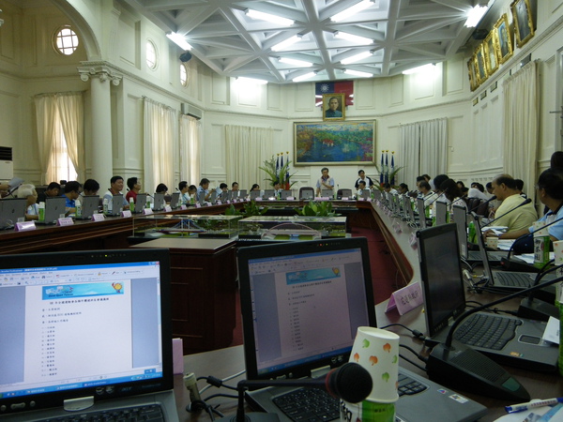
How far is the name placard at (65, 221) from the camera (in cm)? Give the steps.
Opposite edges: (56, 223), (74, 221)
Actual size ≈ 18.8 cm
Size in pixels = √((74 - 56)² + (223 - 221)²) = 18 px
Focal length ≈ 450 px
Distance = focal length × actual size / size in pixels = 450 × 18.8 / 18 = 470.0 cm
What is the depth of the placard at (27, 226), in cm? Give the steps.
Opposite edges: (15, 227), (35, 225)
Actual size ≈ 18.7 cm
Size in pixels = √((35 - 15)² + (227 - 225)²) = 20 px
Distance = focal length × actual size / size in pixels = 450 × 18.7 / 20 = 420.8 cm
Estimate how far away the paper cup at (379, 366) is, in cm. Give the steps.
Opposite edges: (374, 327), (373, 402)
Actual size ≈ 9.7 cm
Size in pixels = √((374 - 373)² + (402 - 327)²) = 75 px
Distance = focal length × actual size / size in pixels = 450 × 9.7 / 75 = 58.2 cm
